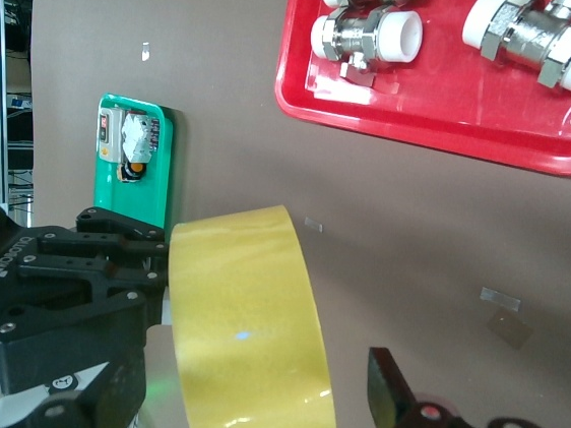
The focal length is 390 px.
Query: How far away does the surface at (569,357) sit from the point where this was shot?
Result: ~12 inches
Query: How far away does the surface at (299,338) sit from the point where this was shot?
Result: ~7 inches
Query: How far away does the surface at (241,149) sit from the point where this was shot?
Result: ~22 inches
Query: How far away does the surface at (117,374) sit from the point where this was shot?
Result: ~5 inches
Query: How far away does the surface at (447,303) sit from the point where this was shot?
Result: ~14 inches
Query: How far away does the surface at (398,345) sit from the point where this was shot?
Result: ~16 inches
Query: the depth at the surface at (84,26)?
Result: ~35 inches
